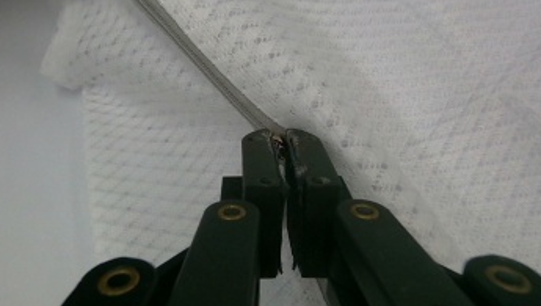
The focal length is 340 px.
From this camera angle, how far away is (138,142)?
15.3cm

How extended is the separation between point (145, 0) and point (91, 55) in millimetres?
60

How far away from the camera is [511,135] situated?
12.0 centimetres

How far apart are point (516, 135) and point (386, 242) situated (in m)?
0.088

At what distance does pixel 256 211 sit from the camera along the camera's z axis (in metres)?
0.071

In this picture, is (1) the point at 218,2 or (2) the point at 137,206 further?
(2) the point at 137,206

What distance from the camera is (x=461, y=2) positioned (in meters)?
0.142

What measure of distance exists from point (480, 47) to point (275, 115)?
0.087 metres

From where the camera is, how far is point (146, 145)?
15.0 centimetres

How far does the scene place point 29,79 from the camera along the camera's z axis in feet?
0.613

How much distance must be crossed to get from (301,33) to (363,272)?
96 mm

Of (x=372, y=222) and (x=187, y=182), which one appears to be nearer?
(x=372, y=222)

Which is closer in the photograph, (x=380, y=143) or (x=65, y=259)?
(x=380, y=143)

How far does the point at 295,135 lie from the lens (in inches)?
3.91

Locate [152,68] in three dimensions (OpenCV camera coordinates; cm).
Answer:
(-4.8, -3.5, 13.7)

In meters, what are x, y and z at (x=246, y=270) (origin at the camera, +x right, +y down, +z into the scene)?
(-0.004, 0.019, 0.055)

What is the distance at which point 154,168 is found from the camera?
5.64 inches

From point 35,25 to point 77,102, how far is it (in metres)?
0.075

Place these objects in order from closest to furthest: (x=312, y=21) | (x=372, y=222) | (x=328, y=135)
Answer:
(x=372, y=222)
(x=328, y=135)
(x=312, y=21)

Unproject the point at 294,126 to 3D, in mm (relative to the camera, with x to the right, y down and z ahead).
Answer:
(7, -9, 110)

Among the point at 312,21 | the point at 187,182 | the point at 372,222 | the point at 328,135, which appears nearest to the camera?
the point at 372,222

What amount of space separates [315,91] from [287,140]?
0.060ft

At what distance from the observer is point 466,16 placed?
0.457 ft
